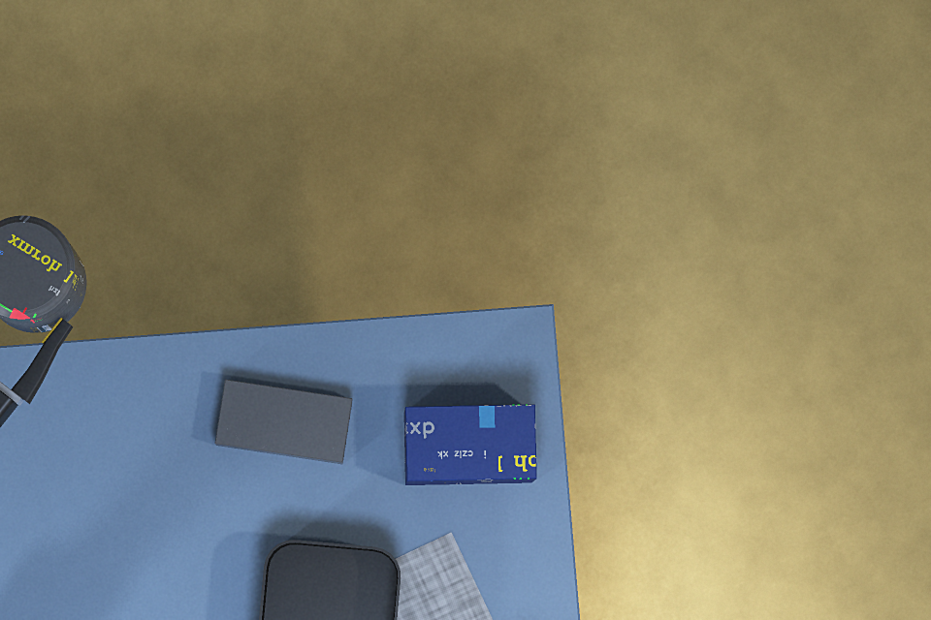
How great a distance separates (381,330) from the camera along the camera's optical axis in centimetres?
258.4

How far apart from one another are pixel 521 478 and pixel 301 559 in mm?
219

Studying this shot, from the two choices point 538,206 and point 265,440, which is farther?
point 538,206

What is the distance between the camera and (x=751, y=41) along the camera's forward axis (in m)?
3.429

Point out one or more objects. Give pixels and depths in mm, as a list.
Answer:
- jar (38, 275): 2217 mm

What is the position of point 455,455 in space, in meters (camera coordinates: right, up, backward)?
(-0.009, -0.129, -2.497)

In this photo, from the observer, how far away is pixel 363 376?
8.460ft

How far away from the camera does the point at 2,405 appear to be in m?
2.245

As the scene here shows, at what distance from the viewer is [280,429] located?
2.541 m

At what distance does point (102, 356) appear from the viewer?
8.436 feet

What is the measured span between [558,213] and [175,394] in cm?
92.8

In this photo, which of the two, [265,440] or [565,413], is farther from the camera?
[565,413]

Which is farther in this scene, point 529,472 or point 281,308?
point 281,308

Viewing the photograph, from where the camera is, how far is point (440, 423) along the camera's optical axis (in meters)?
2.499

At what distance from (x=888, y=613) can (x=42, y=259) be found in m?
1.469

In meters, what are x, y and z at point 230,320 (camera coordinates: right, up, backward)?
(-0.280, -0.012, -3.367)

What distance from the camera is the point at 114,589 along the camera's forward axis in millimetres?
2548

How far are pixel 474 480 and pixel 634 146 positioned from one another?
0.980 meters
